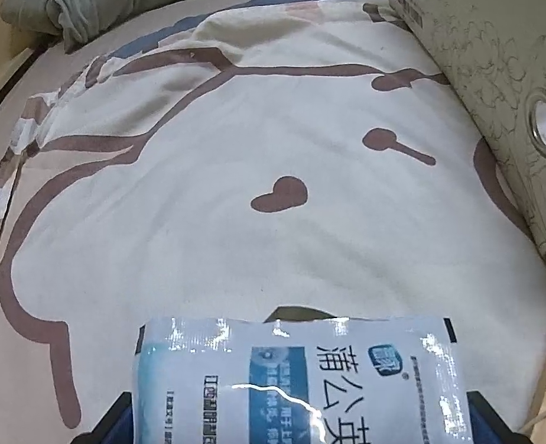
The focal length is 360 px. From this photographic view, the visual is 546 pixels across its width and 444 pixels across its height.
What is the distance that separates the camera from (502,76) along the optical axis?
0.12m

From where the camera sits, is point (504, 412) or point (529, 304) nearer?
point (504, 412)

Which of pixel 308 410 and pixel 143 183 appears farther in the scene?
pixel 143 183

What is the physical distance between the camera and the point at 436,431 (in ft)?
0.24

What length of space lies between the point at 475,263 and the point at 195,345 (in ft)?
0.34

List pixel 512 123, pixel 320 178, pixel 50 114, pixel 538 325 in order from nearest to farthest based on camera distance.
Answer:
pixel 538 325 < pixel 512 123 < pixel 320 178 < pixel 50 114

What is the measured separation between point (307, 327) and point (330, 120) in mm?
126

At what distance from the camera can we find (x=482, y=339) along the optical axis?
0.10m

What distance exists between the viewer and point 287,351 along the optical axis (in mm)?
92

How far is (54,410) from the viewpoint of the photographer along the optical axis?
114 millimetres

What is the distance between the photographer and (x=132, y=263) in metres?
0.15

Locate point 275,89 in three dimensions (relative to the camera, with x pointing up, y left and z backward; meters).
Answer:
(0.085, 0.000, -0.222)

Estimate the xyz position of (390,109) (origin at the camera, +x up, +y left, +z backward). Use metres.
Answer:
(0.064, -0.062, -0.185)

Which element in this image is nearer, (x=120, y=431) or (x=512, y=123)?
(x=120, y=431)

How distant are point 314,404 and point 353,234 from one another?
7.7 centimetres

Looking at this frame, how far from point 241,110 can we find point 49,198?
0.424 ft

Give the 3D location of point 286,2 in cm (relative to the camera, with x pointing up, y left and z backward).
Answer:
(20.0, -0.8, -28.5)

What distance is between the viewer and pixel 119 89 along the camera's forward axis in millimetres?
235

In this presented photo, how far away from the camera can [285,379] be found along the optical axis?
0.09 m

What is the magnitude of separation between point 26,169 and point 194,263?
158 millimetres

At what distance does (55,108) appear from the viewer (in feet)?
0.82

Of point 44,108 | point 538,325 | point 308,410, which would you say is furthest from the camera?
point 44,108

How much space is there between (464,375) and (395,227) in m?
0.06
